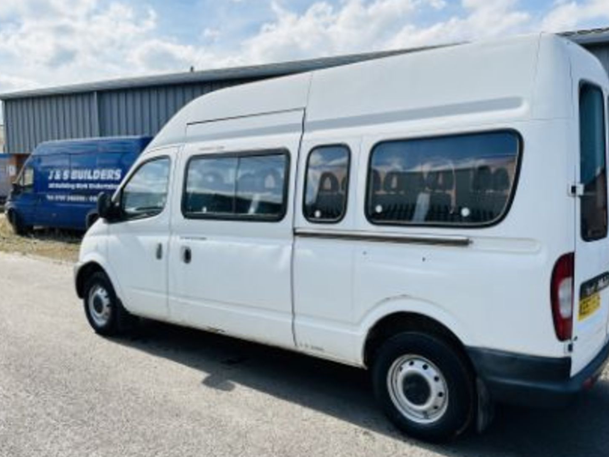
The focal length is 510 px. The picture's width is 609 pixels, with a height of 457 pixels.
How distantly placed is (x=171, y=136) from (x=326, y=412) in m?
2.94

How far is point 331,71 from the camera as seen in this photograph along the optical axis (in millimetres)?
3839

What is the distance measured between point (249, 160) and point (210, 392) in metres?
1.91

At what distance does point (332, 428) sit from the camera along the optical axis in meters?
3.52

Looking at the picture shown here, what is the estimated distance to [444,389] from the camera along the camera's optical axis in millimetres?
3204

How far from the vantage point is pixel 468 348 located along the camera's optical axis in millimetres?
3048

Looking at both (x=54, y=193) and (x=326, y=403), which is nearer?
(x=326, y=403)

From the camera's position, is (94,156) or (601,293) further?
(94,156)

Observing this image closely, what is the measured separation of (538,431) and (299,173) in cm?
250

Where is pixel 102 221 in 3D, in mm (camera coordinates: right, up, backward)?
(-2154, 69, -5623)

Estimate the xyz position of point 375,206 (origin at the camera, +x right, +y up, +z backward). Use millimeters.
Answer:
(484, 149, -3472)

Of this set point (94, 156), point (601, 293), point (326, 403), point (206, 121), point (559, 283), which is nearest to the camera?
point (559, 283)

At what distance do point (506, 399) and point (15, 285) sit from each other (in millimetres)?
7969

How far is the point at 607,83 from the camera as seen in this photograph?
11.3 ft

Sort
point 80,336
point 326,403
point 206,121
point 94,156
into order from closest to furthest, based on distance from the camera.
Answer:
point 326,403 < point 206,121 < point 80,336 < point 94,156

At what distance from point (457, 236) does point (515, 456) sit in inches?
56.4

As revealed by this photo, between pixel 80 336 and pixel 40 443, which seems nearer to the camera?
pixel 40 443

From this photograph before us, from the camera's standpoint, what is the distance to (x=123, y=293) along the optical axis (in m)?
5.38

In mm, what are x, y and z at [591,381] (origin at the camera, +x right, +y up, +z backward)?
(1753, -938, -3024)

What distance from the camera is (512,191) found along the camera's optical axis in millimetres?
2883

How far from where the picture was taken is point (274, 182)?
4.06 m

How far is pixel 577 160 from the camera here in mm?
2777

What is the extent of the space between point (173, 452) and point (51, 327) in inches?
138
